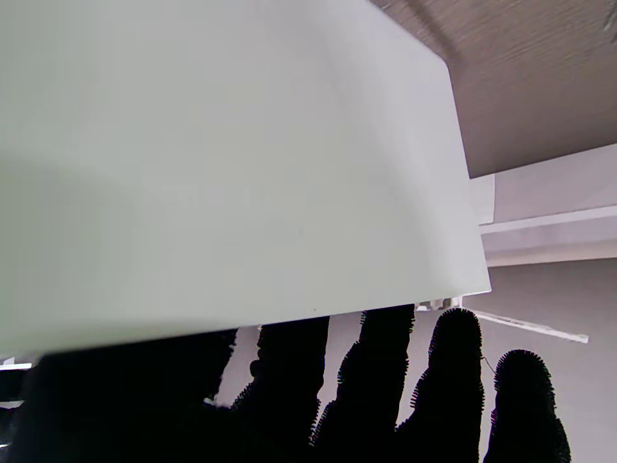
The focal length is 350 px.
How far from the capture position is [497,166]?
0.348 meters

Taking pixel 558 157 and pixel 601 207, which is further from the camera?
pixel 558 157

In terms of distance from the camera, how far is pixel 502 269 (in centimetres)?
32.3

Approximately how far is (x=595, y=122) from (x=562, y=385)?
0.686ft

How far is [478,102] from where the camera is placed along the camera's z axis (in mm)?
242

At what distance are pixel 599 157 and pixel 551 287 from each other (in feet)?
0.406

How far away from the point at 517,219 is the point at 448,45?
21.0 centimetres

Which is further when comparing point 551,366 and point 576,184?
point 576,184

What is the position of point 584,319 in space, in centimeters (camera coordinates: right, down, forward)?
(22.3, 7.1, 26.2)

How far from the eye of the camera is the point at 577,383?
25.2cm

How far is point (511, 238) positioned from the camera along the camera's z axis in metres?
0.326

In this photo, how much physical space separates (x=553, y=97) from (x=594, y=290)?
157mm

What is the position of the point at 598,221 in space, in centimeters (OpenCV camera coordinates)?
(24.5, -0.9, 27.6)

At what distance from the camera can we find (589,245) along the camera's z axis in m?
0.274

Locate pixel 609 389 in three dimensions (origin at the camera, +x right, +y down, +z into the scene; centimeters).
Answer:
(22.4, 11.7, 23.7)

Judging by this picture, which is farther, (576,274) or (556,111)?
(576,274)

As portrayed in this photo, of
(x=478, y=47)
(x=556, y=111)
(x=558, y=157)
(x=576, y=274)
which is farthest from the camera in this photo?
(x=558, y=157)

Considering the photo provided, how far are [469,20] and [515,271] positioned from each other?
9.04 inches

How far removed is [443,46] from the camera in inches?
7.55

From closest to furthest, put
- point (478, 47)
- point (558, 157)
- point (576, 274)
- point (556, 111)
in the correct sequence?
point (478, 47) < point (556, 111) < point (576, 274) < point (558, 157)

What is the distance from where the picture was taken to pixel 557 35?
178 mm

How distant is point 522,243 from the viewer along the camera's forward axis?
317 mm

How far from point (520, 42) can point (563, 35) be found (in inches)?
0.84
